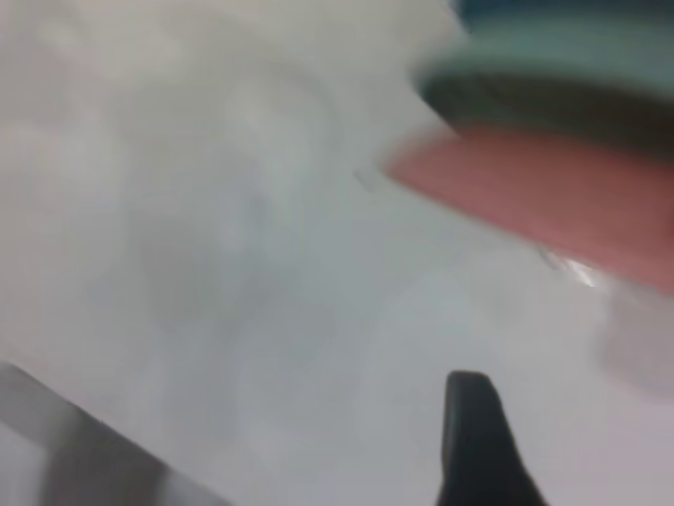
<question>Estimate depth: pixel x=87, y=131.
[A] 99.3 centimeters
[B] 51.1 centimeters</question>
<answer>B</answer>
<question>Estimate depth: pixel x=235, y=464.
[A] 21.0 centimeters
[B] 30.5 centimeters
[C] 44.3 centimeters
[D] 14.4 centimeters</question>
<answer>C</answer>
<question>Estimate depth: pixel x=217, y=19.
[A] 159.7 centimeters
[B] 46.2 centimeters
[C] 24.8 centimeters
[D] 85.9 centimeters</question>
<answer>B</answer>
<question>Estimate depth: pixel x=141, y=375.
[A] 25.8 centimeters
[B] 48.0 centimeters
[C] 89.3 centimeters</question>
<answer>B</answer>
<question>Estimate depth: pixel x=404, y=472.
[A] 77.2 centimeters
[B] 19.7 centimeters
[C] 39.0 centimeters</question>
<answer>C</answer>
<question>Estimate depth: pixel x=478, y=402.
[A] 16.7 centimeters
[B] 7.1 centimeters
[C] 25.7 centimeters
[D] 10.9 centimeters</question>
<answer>D</answer>
